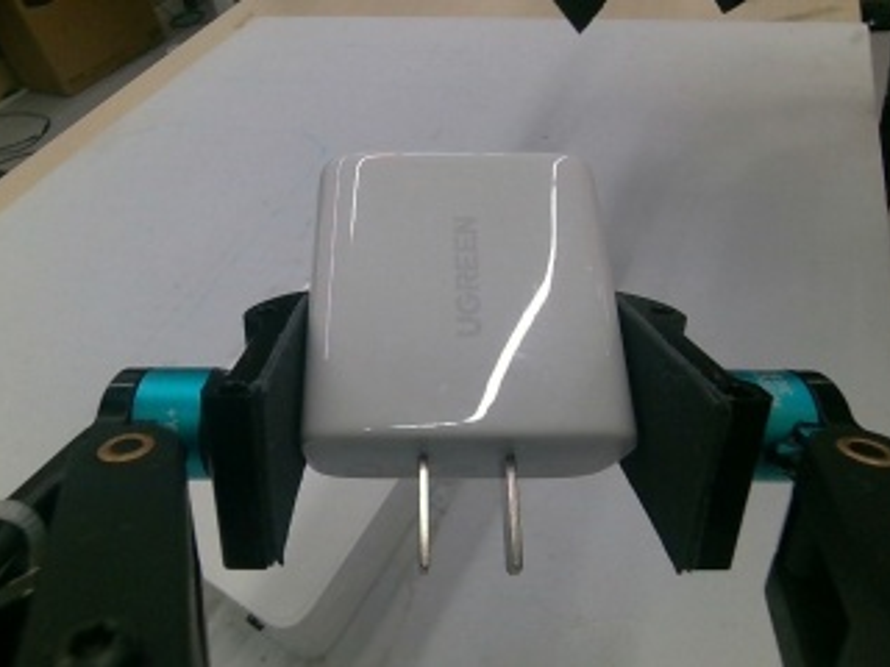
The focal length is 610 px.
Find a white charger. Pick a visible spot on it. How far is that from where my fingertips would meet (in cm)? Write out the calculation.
Where the fingertips would meet: pixel (455, 373), depth ≈ 11.4 cm
White charger: pixel (465, 382), depth ≈ 7.7 cm
Forward = object depth − fingertip depth = 7.7 − 11.4 = -3.7 cm
Right of the fingertips ≈ -0.2 cm
Down from the fingertips ≈ -0.1 cm
Distance = √(forward² + right² + down²) = √((-3.7)² + (-0.2)² + (-0.1)²) = 3.7 cm
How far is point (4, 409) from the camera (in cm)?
28.1
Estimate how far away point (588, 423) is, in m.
0.075
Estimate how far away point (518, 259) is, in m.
0.084
